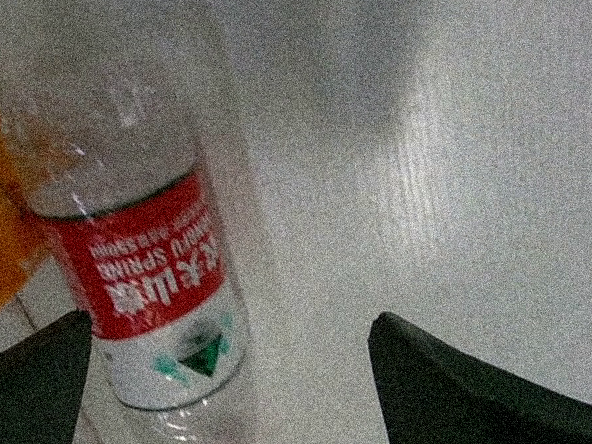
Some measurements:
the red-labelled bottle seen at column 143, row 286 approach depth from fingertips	2.7 cm.
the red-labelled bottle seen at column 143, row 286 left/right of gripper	Left.
